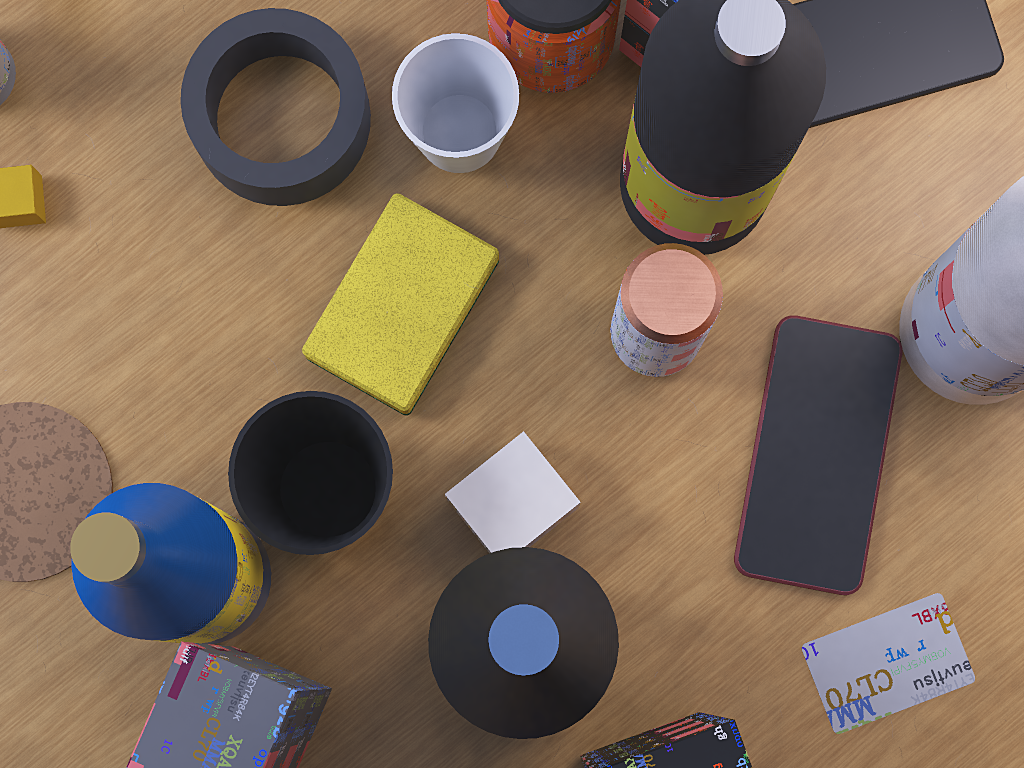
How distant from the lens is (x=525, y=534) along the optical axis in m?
1.197

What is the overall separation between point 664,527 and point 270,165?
303 mm

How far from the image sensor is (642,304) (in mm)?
1123

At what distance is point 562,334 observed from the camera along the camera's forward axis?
1257mm

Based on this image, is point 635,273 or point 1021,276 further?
point 635,273

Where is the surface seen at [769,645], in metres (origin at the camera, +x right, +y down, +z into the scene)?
(0.146, 0.148, 1.233)

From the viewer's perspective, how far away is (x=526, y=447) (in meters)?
1.203

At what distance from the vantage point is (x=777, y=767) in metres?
1.224

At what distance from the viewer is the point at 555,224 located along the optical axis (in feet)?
4.153

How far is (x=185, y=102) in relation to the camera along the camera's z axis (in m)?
1.227

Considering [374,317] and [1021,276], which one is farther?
[374,317]

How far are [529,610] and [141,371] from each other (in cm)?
40.9

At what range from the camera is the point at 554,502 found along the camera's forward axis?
119.9cm

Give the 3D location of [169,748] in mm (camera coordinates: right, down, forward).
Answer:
(-163, 173, 1033)

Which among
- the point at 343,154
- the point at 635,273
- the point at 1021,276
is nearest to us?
the point at 1021,276

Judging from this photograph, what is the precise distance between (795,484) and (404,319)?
241mm

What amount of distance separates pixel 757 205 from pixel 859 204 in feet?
0.411
